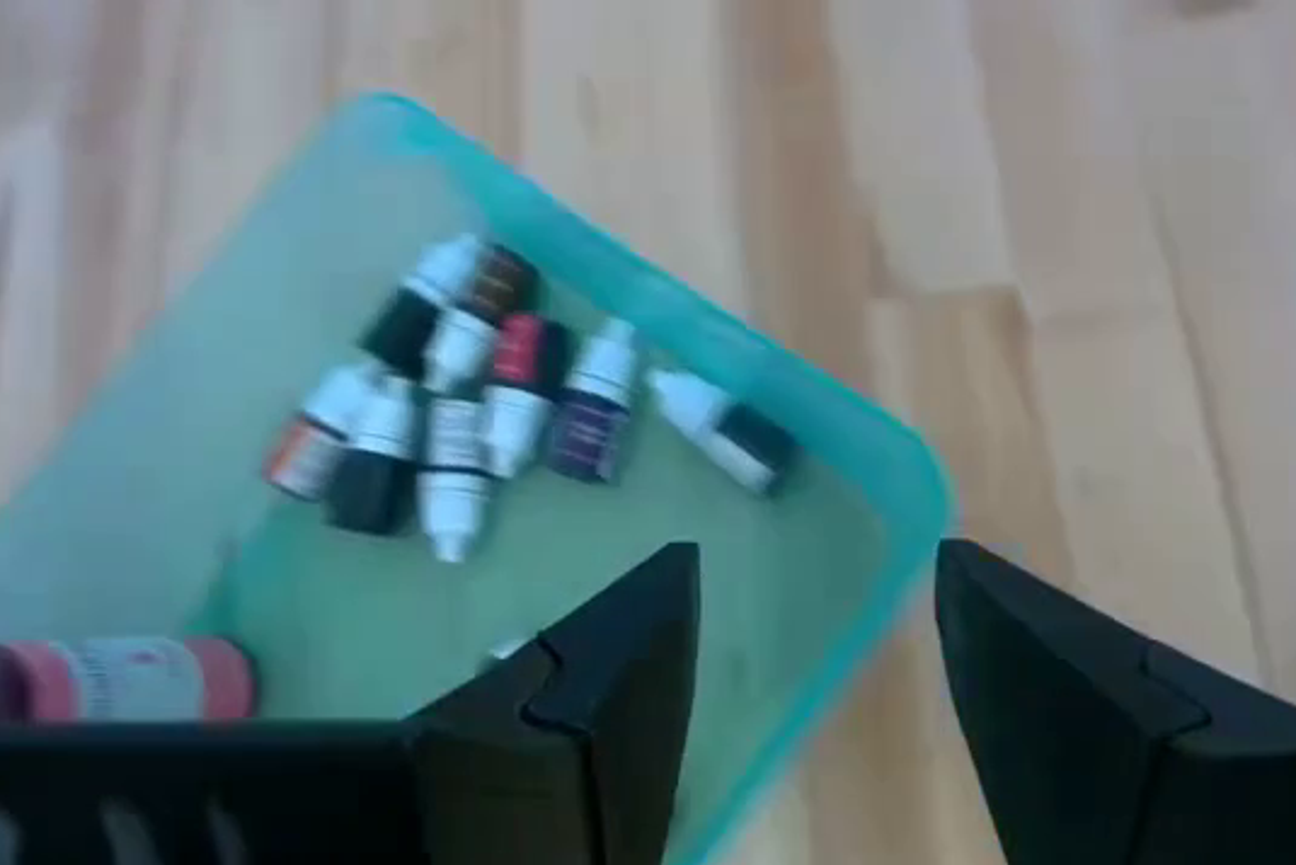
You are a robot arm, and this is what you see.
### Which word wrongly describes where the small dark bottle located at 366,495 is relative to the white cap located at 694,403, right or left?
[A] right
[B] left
[A]

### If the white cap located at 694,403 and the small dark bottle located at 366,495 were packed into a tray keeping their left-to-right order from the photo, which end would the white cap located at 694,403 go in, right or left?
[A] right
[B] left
[A]

